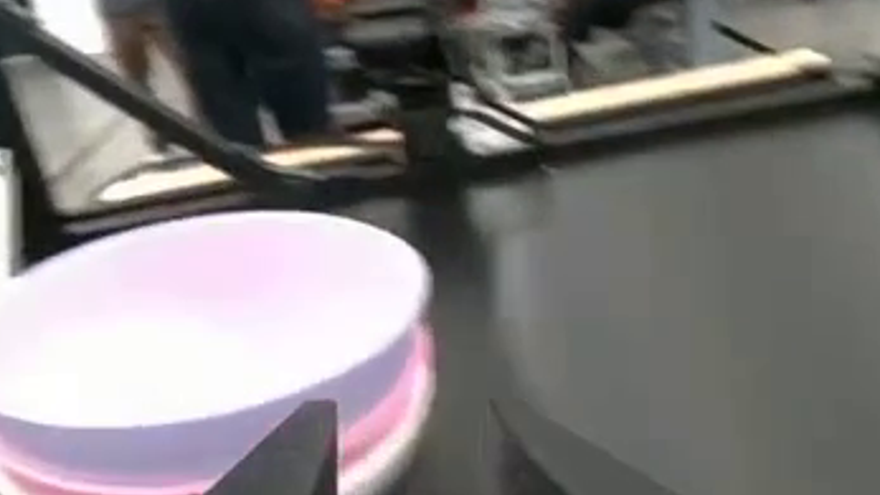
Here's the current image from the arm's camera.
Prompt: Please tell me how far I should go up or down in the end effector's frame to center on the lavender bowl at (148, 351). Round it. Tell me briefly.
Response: Move the gripper 7 cm down.

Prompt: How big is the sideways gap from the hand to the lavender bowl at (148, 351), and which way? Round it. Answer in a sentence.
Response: To be in line with the lavender bowl, the fingertips should slide 8 cm to the left.

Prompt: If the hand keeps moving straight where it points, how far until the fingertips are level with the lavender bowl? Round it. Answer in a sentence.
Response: Projected onto the approach axis, the distance from the fingertips to the lavender bowl comes to 18 cm.

